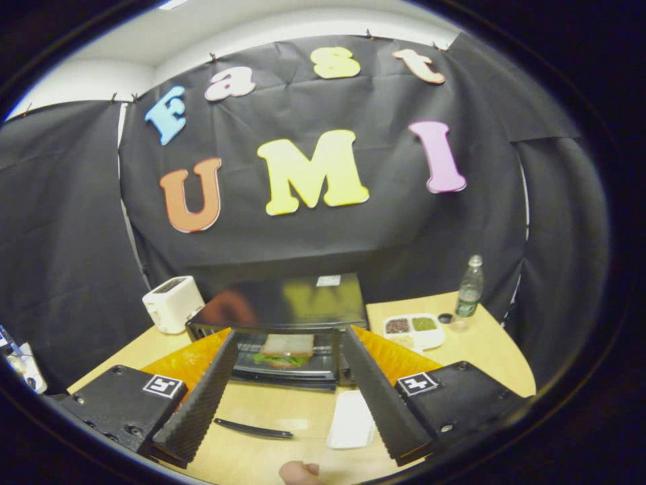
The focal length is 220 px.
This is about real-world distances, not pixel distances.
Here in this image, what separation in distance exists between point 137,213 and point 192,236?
0.377 m

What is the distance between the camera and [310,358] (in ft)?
1.313

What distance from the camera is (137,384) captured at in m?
0.042

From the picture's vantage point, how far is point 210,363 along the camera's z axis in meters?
0.085

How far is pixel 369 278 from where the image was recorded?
761 millimetres

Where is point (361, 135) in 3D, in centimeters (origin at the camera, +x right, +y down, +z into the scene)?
(14.9, -42.7, 67.6)

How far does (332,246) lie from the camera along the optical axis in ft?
2.468

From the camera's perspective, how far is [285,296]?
1.481 feet

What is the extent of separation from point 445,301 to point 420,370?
0.651 metres

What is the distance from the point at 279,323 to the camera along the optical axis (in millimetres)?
338

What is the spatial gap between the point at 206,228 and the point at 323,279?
0.553m

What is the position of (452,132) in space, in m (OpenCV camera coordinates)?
(0.513, -0.463, 0.609)

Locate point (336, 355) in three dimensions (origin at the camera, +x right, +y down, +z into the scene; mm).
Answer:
(31, 215, 324)

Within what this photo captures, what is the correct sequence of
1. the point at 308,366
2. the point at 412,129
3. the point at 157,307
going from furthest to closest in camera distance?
the point at 412,129, the point at 157,307, the point at 308,366

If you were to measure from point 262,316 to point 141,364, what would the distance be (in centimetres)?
49.2

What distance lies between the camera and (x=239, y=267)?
0.780 m

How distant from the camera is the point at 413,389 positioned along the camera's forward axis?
62 mm

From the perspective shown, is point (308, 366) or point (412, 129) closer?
point (308, 366)

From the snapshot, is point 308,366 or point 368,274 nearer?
point 308,366

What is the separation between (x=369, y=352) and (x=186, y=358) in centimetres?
10.3

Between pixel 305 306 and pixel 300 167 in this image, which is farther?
pixel 300 167

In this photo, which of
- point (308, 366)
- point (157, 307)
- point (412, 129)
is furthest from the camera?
point (412, 129)

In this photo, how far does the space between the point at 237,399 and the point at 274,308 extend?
9.82 inches
